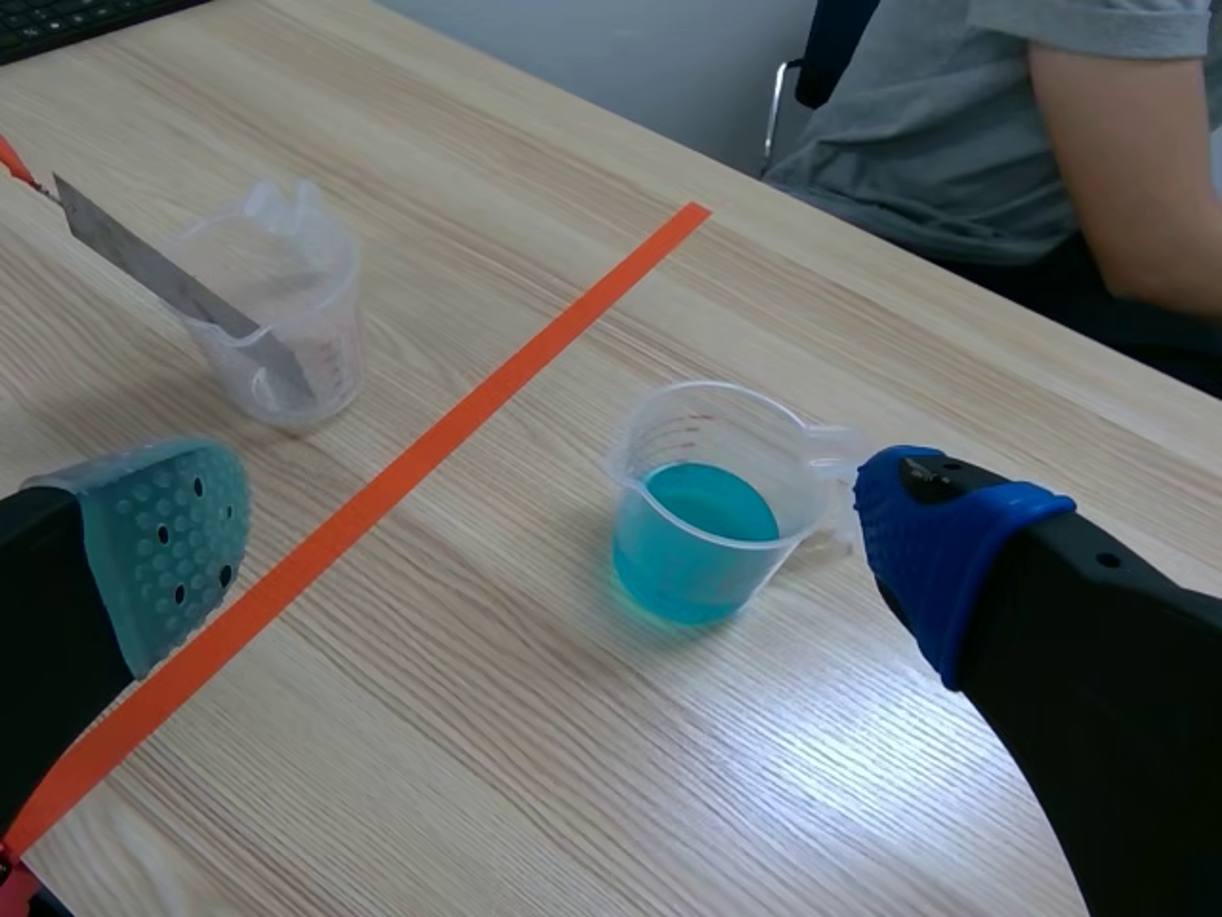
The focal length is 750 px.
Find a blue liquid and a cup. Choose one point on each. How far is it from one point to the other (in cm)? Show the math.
Blue liquid: at (694, 581), depth: about 32.9 cm
Cup: at (728, 478), depth: about 37.5 cm
Difference across the image: about 4.9 cm
Depth difference = 37.5 - 32.9 = 4.6 cm
Total distance = sqrt(difference across the image^2 + depth difference^2) = sqrt(4.9^2 + 4.6^2) = 6.7 cm
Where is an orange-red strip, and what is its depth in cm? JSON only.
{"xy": [134, 721], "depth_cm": 31.2}
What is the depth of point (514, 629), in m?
0.357
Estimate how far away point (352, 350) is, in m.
0.392
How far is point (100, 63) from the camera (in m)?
0.586
